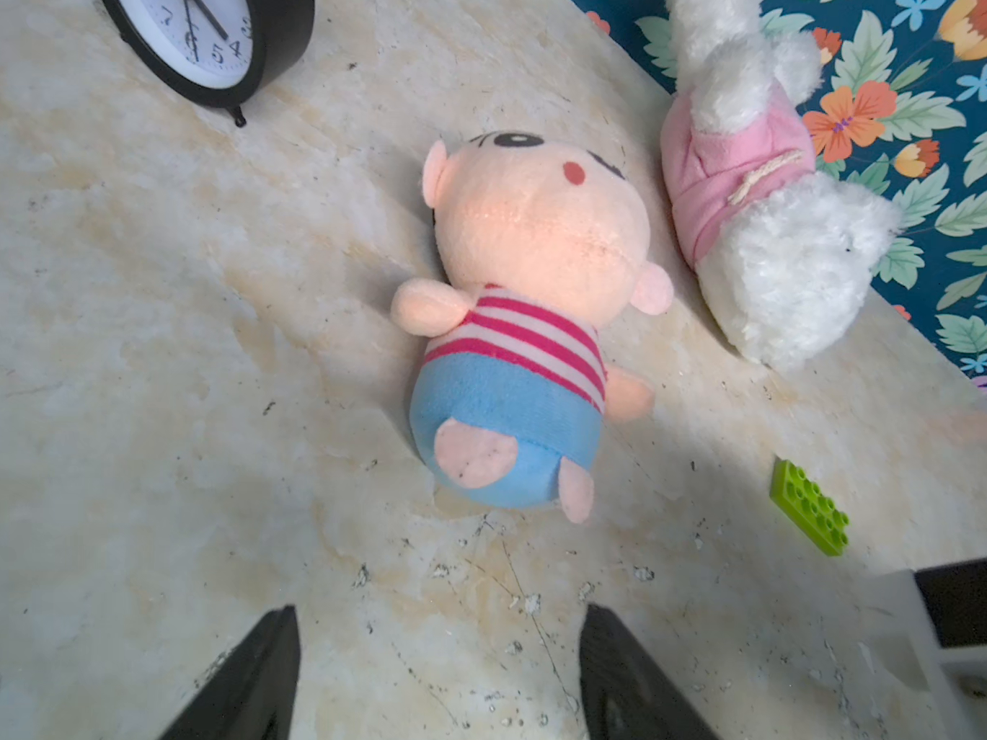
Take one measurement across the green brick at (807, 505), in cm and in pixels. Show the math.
True size ≈ 7.3 cm
Edges: (773, 472), (847, 545)
Size in pixels = √((847 - 773)² + (545 - 472)²) = 104 px
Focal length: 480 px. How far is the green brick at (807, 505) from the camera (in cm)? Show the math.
Distance = focal length × true size / size in pixels = 480 × 7.3 / 104 = 33.7 cm
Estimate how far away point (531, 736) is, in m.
0.21
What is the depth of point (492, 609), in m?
0.22
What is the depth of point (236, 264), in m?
0.22
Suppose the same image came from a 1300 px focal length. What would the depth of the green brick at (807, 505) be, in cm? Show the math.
Distance = focal length × true size / size in pixels = 1300 × 7.3 / 104 = 91.2 cm
